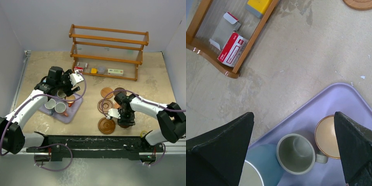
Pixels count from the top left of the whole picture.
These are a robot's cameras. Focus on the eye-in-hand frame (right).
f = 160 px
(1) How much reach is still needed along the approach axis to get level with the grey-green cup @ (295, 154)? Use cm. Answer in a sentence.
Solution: Measured along the approach axis, the fingertips are short of the grey-green cup @ (295, 154) by 3.0 centimeters.
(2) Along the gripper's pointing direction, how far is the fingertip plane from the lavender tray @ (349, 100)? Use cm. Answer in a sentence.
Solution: Along the tool axis, the lavender tray @ (349, 100) sits beyond the tool tip by 9.2 centimeters.
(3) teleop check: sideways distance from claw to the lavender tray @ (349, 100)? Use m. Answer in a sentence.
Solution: The left-right offset of the lavender tray @ (349, 100) with respect to the end effector is 0.092 meters right.
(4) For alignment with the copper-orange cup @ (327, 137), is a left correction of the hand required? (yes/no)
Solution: No
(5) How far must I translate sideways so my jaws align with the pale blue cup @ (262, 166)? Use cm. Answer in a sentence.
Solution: The off-center distance of the pale blue cup @ (262, 166) from the gripper centerline is 5.0 centimeters left.
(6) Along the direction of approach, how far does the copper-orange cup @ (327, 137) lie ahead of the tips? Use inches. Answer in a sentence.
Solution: The gripper's remaining advance to be level with the copper-orange cup @ (327, 137) is 1.0 inches.
